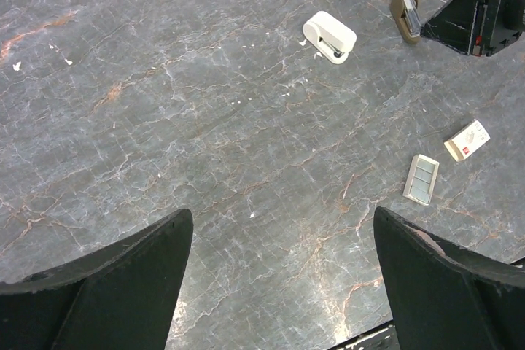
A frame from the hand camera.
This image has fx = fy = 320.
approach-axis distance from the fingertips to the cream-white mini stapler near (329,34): 11.3 in
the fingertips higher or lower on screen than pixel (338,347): Higher
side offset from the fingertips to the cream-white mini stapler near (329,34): Right: 2.2 in
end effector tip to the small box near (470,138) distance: 14.1 in
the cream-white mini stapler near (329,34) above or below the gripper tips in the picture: Above
